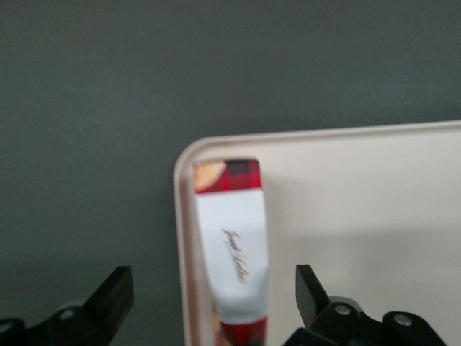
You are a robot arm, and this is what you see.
how far the tray at (360, 187) from gripper fingers
Answer in inches. Digits only. 6.0
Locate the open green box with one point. Open green box not visible.
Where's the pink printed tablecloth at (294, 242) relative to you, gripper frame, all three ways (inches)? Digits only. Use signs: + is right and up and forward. Can't see any pink printed tablecloth.
